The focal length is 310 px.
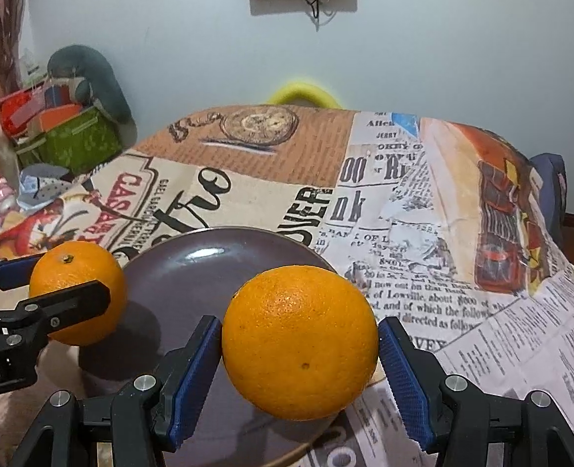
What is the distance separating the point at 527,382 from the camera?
0.466 feet

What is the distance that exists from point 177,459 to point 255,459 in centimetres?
4.3

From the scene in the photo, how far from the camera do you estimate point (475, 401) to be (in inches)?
2.26

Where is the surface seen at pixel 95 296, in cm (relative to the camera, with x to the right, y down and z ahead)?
(-9.7, 3.0, 13.0)

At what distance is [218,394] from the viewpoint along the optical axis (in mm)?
166

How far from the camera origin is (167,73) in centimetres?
120.1

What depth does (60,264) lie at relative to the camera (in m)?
0.136

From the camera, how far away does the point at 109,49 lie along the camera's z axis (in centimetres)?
115.2

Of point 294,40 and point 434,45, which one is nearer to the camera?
point 434,45

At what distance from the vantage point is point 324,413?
100 millimetres

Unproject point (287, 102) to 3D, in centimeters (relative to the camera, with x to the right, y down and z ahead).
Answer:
(0.1, -53.1, 116.5)

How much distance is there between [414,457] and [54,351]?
0.877 feet

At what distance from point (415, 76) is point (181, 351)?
4.050ft

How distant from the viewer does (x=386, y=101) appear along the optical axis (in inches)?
43.14

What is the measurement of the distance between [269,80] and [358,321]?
1246 mm

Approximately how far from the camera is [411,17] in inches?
33.85

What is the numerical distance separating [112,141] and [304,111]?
132.0 cm

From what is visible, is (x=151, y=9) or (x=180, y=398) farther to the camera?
(x=151, y=9)

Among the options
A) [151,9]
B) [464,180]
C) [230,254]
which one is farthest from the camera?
[151,9]

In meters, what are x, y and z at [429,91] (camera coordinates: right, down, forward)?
(0.549, -0.564, 1.018)

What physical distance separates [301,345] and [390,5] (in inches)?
47.88

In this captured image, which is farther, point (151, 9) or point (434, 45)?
point (151, 9)

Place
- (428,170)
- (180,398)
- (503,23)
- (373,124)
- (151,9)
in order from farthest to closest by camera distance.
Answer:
(151,9)
(503,23)
(373,124)
(428,170)
(180,398)
